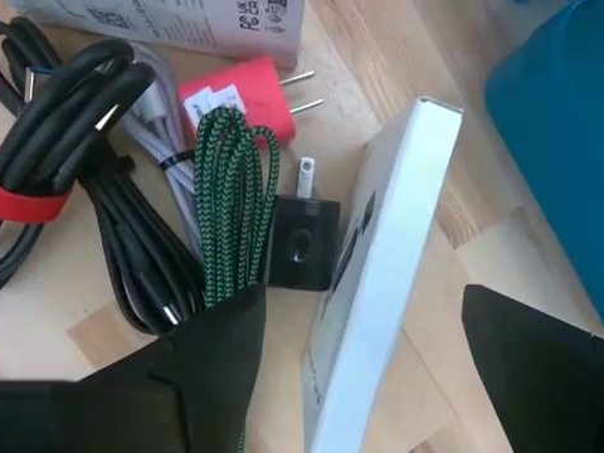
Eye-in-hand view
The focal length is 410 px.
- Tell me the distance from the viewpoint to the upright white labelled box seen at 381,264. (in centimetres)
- 11.7 centimetres.
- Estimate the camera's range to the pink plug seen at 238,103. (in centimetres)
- 16.0 centimetres.
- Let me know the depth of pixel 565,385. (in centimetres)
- 6.5 centimetres.
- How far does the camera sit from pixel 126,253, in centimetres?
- 17.4 centimetres.
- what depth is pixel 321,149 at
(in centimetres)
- 19.7 centimetres.
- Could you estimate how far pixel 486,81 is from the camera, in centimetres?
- 20.0 centimetres.
